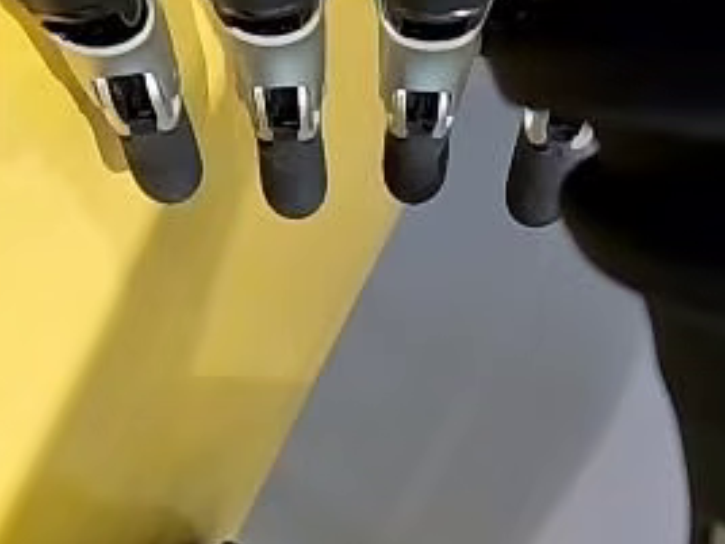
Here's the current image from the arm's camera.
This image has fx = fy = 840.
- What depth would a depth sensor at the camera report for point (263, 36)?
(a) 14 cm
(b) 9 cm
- (a) 14 cm
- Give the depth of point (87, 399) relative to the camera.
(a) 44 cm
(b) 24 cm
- (b) 24 cm
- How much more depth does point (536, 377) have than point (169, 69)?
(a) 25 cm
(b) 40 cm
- (b) 40 cm
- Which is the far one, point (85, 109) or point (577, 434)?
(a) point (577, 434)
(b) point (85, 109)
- (a) point (577, 434)
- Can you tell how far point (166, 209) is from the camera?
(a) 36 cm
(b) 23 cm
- (b) 23 cm
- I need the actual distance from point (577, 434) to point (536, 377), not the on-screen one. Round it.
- 4 cm
